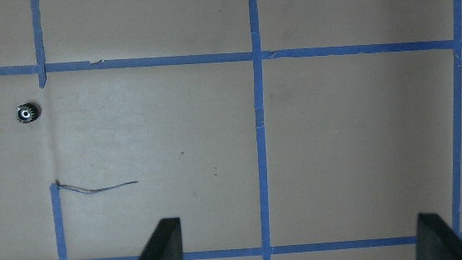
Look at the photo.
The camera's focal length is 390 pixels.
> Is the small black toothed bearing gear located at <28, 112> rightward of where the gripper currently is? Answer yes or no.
no
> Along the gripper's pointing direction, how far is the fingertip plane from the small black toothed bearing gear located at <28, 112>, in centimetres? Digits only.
28
